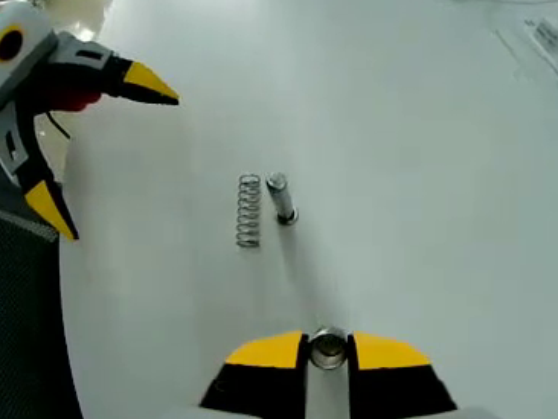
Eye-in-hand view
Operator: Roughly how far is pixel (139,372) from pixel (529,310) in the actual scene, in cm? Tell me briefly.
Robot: ~29.4 cm
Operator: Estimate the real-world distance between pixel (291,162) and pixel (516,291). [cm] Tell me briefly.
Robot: approx 20.1 cm
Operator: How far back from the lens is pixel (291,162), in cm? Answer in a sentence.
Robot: It's about 24.5 cm away.
